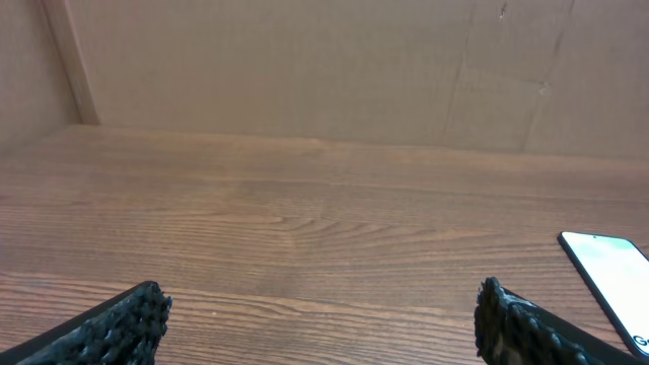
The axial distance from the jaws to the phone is 198 millimeters.
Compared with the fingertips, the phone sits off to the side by 298 millimeters right.
